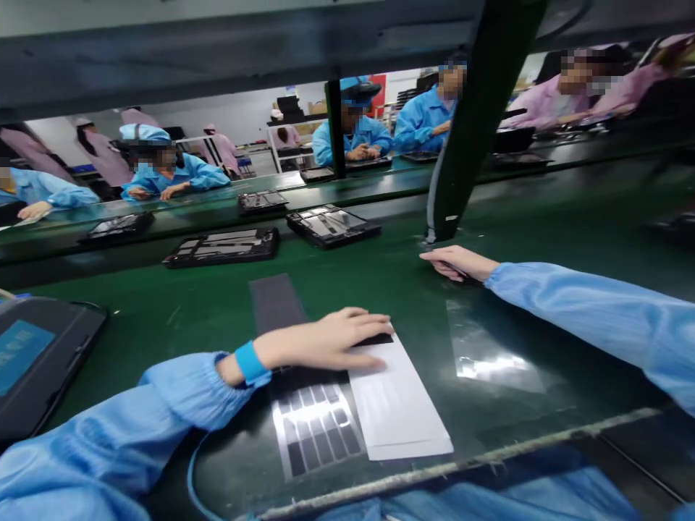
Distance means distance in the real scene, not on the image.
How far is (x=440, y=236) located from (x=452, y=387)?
1.113ft

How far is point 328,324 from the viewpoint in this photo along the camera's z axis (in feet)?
0.811

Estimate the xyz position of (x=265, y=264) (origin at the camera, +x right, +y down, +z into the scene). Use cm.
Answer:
(-17.4, 1.1, 45.2)

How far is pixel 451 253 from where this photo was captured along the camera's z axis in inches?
14.69

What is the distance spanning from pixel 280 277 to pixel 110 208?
4.941ft

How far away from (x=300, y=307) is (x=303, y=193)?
1.450m

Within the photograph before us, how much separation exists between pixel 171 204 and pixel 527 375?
1.408 metres

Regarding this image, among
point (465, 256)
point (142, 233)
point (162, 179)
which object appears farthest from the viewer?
point (162, 179)

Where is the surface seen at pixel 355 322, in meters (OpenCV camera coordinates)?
(0.008, 0.093, 0.259)

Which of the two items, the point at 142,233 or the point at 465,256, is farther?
the point at 142,233

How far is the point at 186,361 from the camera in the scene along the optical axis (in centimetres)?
19.3

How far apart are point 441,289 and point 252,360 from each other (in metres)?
0.301

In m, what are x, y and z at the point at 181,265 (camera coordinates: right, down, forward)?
(-0.372, 0.014, 0.454)

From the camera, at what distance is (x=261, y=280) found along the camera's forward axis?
40.5 centimetres

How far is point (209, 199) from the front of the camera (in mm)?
1101

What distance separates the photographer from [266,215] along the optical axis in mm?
694

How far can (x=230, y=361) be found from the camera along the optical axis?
200mm

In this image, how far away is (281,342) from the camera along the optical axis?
214 millimetres

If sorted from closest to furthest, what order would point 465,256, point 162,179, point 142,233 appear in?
point 465,256
point 142,233
point 162,179

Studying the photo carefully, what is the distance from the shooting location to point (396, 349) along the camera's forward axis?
0.279 meters

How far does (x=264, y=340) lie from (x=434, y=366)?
199 mm
